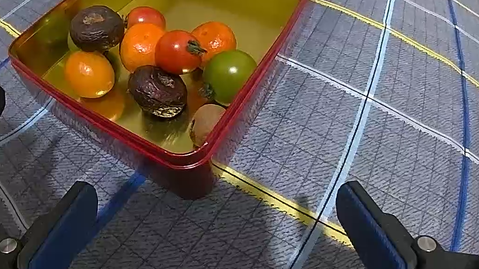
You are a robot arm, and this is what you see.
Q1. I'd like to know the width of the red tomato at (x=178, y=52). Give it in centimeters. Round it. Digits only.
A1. 3

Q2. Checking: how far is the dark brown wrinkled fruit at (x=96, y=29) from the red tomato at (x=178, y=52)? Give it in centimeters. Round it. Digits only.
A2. 6

